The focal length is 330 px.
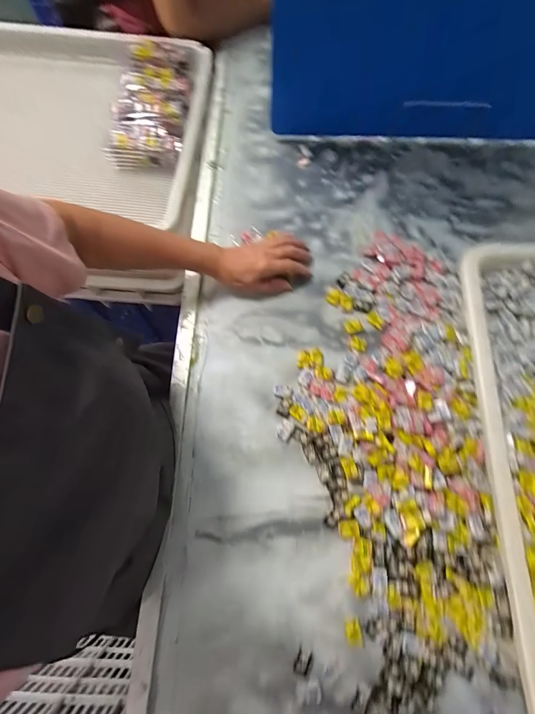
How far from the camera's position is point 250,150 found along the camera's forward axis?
66.8 cm

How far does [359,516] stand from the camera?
1.436ft

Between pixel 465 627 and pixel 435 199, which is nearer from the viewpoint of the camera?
pixel 465 627

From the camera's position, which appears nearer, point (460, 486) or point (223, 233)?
point (460, 486)

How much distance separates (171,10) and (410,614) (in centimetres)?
121.5

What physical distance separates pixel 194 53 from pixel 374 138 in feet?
1.395

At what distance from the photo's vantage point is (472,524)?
42.4cm

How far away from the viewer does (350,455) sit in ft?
1.476

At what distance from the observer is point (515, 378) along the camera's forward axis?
47.1 cm

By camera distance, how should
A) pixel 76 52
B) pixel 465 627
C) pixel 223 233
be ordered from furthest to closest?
pixel 76 52
pixel 223 233
pixel 465 627

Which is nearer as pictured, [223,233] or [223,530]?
[223,530]

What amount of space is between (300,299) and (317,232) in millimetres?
137

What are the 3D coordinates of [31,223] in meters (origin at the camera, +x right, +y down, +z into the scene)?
(-0.225, -0.127, 0.317)

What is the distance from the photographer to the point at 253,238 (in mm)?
579

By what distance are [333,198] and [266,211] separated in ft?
0.418

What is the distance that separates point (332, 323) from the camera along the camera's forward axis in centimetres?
53.7

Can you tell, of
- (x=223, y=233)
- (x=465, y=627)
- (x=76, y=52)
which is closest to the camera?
(x=465, y=627)

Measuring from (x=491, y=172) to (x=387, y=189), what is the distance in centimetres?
20.3

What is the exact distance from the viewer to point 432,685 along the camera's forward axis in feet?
1.266

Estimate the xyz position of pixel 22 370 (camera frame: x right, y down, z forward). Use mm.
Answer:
(-169, 9, 230)

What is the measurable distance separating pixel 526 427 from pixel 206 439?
43.9 cm

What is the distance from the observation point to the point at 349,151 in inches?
25.52

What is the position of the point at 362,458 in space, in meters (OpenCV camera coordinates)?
(0.131, 0.139, 0.458)
